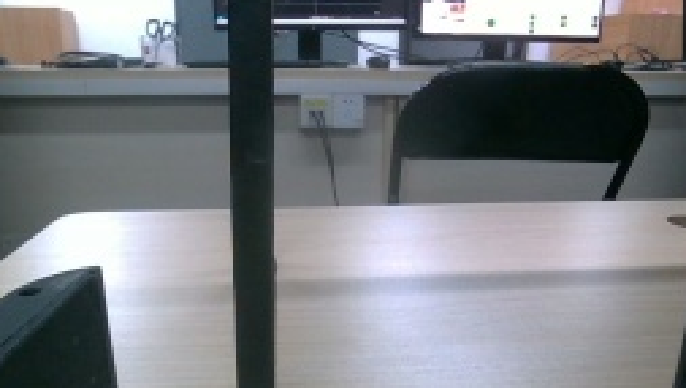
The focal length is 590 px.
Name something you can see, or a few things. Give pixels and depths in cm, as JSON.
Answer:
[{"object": "shelf leg", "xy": [253, 194], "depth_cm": 22.0}]

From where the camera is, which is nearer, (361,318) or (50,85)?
(361,318)

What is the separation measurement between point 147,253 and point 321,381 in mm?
231

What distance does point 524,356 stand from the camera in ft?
0.939

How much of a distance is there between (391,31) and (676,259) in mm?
1577

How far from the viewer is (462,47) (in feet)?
6.460

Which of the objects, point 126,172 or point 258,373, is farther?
point 126,172

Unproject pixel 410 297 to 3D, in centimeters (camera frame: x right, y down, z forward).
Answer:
(4.1, 6.3, 35.7)

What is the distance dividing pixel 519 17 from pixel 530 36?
6.8 cm

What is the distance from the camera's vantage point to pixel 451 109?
3.304 ft

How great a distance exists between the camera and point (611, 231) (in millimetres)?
476

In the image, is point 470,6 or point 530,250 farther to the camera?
point 470,6

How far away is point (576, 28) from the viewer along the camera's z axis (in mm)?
1893

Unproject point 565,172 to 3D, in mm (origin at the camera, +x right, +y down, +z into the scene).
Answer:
(609, -58, 1637)

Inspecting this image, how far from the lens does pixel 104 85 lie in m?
1.453

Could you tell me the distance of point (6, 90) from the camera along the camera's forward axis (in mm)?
1412

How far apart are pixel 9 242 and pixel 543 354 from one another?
155.9 cm

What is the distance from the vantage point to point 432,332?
312 mm
